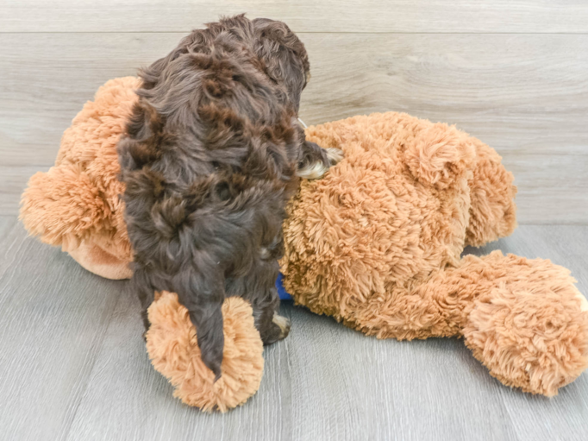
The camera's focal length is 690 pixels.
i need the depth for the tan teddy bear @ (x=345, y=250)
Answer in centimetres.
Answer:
About 59.4 centimetres.
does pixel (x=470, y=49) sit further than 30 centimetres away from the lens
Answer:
Yes.
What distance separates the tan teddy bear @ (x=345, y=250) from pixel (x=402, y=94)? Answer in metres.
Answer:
About 0.236 metres.
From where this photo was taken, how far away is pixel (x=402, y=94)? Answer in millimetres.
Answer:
About 754 millimetres.
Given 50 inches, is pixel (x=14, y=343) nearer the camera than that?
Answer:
Yes.
